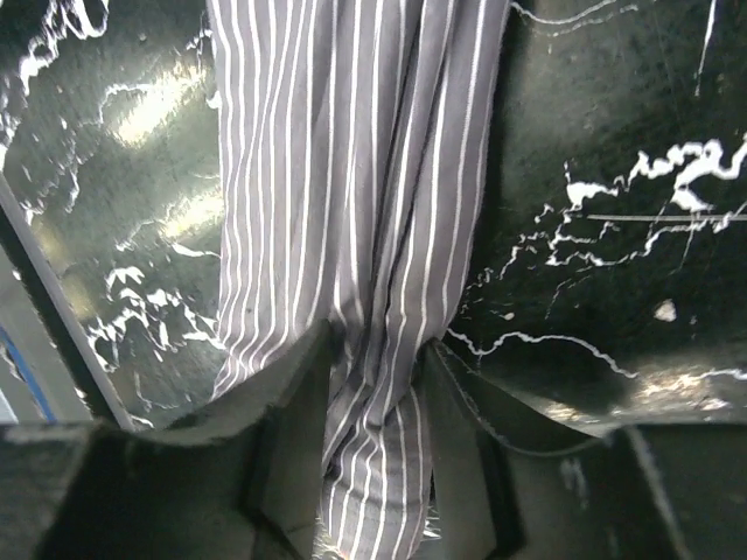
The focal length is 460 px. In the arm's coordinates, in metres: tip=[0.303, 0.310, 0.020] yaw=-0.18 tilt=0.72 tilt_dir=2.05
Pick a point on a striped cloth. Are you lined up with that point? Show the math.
Striped cloth: pixel (356, 104)
Spot straight below the gripper: (372, 344)
Error right in the image ≈ 0.000 m
Error up in the image ≈ 0.073 m
Image right, in the arm's axes = (cos(yaw), sin(yaw)) = (cos(-0.18), sin(-0.18)) = (0.984, -0.179)
Image up, in the arm's axes = (-sin(yaw), cos(yaw)) = (0.179, 0.984)
Move = error right * image right + error up * image up = 0.000 * (0.984, -0.179) + 0.073 * (0.179, 0.984) = (0.013, 0.072) m
New position = tip + move = (0.303, 0.310) + (0.013, 0.072) = (0.316, 0.382) m
Length of the move = sqrt(0.013^2 + 0.072^2) = 0.073 m
Lined up (within 0.02 m)? 0.073 >= 0.02, so no
